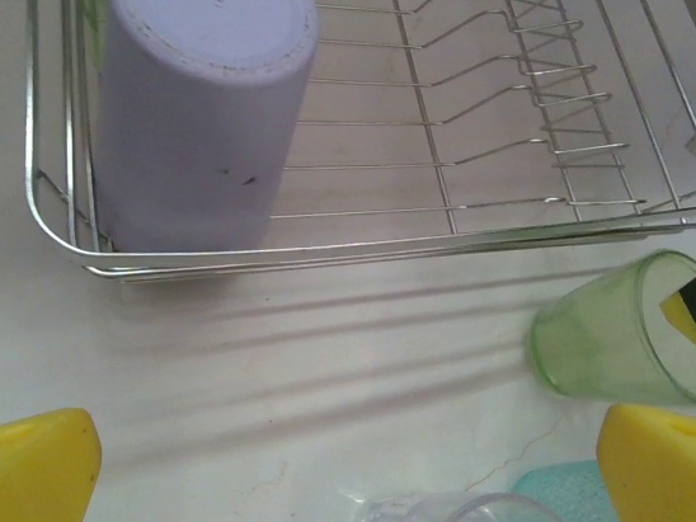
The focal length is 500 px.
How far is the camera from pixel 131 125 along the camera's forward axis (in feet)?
0.499

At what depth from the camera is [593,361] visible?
290 millimetres

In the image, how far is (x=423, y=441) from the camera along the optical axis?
290 mm

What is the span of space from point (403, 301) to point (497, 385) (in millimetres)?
81

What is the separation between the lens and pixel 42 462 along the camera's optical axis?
7.9cm

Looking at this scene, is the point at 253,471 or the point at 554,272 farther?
the point at 554,272

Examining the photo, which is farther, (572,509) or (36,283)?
(572,509)

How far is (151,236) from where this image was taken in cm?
20.7

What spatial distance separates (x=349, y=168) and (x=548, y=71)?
0.726 ft

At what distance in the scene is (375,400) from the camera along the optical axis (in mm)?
286

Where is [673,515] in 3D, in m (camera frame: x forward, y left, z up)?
(0.076, -0.049, -0.038)

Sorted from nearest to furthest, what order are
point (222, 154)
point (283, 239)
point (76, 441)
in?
point (76, 441) < point (222, 154) < point (283, 239)

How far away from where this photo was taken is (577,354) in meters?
0.302

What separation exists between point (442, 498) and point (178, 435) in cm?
15.0

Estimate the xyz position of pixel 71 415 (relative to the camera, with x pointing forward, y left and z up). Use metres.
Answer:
(0.087, 0.049, -0.027)

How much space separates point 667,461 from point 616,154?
416 mm

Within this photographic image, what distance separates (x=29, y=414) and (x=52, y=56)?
193 millimetres

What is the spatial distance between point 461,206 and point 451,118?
7.2 centimetres

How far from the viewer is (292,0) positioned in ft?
0.482

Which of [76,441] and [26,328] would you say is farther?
[26,328]

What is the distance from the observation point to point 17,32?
269mm

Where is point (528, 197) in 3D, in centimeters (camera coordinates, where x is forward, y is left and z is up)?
(37.6, -13.6, 4.8)

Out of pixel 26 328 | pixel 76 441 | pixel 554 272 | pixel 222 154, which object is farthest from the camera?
pixel 554 272
